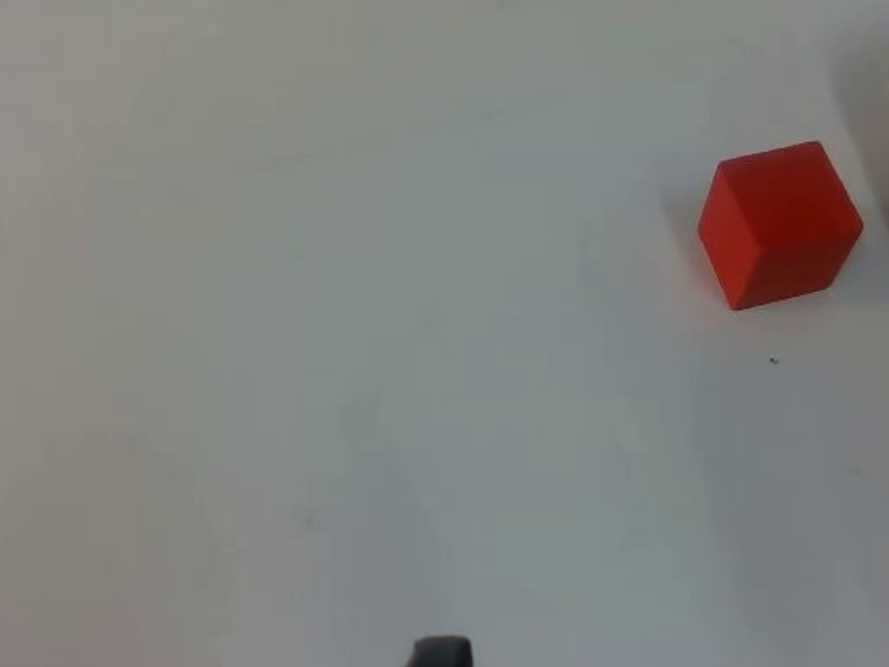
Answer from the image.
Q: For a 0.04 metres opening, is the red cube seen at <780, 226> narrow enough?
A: No
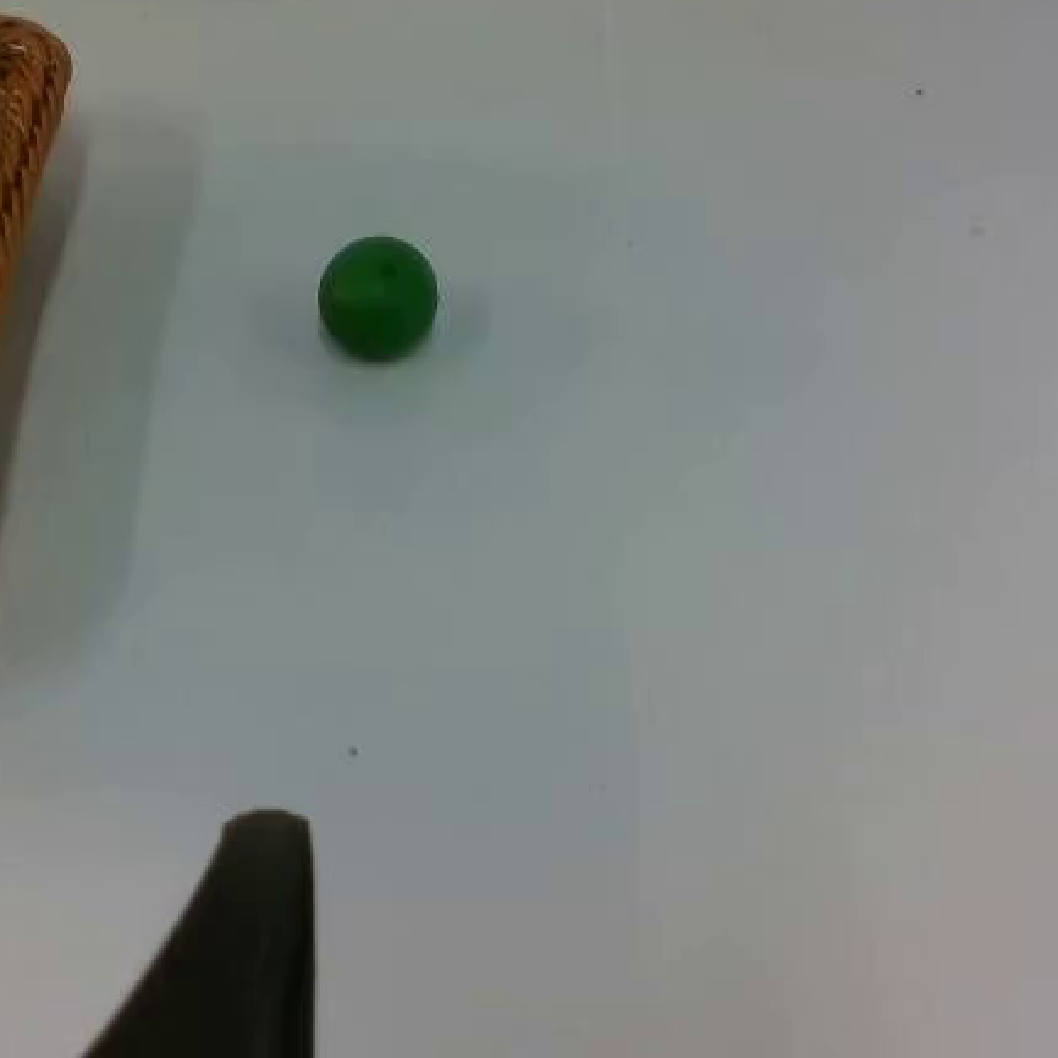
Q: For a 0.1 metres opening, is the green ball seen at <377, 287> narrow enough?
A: Yes
